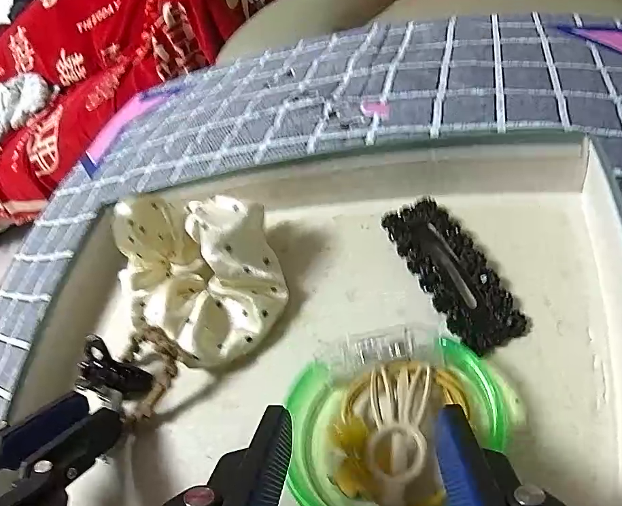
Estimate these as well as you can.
In the depth comparison of the spot at (175,106) and the spot at (529,67), the closer one is the spot at (529,67).
The distance from the camera to the spot at (321,172) is 20.3 centimeters.
Ranking the spot at (185,437) and the spot at (323,465) by depth, the farther comes out as the spot at (185,437).
The spot at (404,307) is at a depth of 16.3 centimeters.
In this image, the depth of the spot at (557,192) is roughly 17.1 centimeters.
